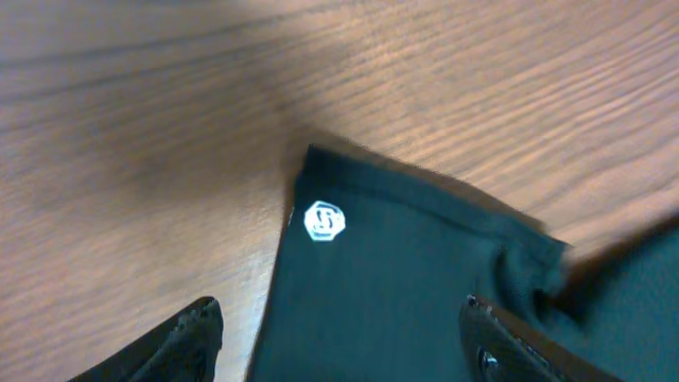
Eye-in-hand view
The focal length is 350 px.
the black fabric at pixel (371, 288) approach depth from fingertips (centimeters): 7
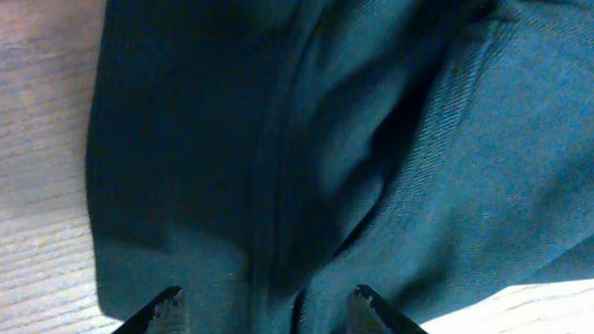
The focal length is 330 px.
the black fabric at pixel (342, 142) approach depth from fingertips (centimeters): 5
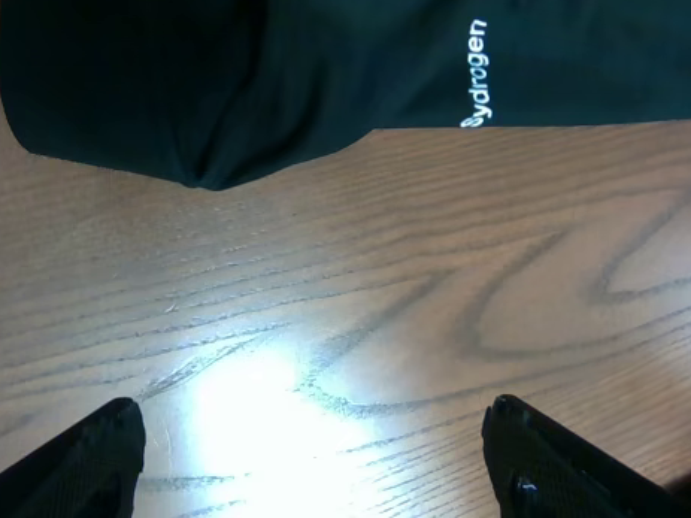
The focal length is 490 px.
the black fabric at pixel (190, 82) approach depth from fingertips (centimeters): 15
